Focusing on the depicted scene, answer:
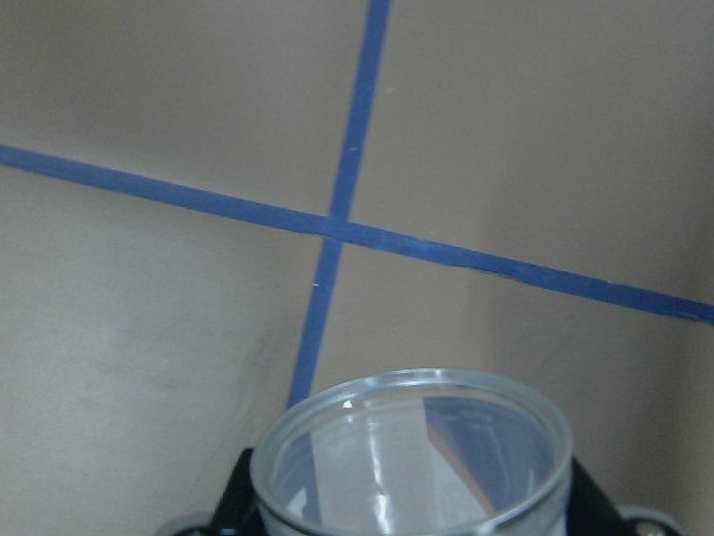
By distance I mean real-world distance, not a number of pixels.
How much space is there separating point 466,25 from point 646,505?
24.5cm

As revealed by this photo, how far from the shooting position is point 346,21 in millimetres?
250

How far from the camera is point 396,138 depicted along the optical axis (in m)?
0.254

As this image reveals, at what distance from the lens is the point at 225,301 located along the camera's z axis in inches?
10.38

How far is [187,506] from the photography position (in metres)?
0.274

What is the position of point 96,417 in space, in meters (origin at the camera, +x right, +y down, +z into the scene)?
(-0.128, 0.074, 0.271)

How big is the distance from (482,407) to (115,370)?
0.591 feet

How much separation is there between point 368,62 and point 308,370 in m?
0.146

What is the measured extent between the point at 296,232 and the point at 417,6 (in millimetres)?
116

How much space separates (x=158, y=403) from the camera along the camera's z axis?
0.269 meters

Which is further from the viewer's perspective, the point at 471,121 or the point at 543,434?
the point at 471,121

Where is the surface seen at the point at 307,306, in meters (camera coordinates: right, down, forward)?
(-0.024, 0.018, 0.263)

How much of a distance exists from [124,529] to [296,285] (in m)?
0.152

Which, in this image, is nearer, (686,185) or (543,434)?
(543,434)

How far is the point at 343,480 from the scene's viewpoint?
0.179 meters

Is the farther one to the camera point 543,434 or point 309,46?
point 309,46

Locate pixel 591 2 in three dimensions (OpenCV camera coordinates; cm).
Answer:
(10.5, -11.9, 24.6)

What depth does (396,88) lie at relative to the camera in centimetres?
25.2

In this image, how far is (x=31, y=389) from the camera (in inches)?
10.64

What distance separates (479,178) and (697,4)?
0.123m

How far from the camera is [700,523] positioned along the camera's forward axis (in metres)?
0.268
